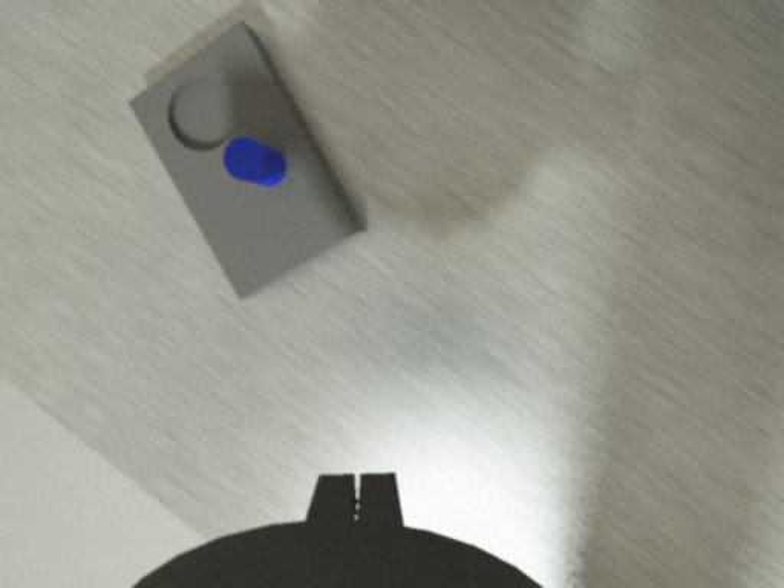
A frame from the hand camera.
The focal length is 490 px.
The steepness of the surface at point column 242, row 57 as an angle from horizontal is 0 degrees.
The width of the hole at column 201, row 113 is 3 cm.
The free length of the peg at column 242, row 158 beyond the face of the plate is 2 cm.
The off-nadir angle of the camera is 11 degrees.
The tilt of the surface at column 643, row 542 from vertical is 90 degrees.
